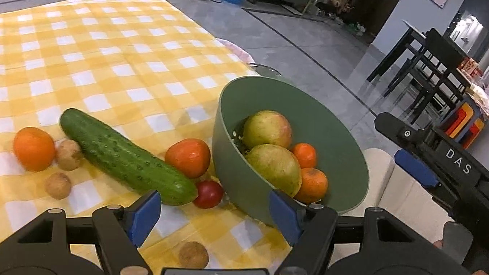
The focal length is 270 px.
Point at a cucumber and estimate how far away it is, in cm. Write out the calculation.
Position in the image: (111, 152)
Opposite edges: (114, 178), (136, 145)
Size in pixels = sqrt((136 - 114)**2 + (178 - 145)**2) = 40 px
True size ~ 3.7 cm
Distance from the camera = focal length * true size / size in pixels = 270 * 3.7 / 40 = 25.0 cm
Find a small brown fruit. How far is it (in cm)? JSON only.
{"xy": [57, 185], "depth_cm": 20.7}
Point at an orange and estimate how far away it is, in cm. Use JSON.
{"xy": [33, 145], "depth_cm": 20.7}
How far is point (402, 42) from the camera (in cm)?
200.9
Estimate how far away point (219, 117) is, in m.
0.248
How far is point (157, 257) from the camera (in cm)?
21.5
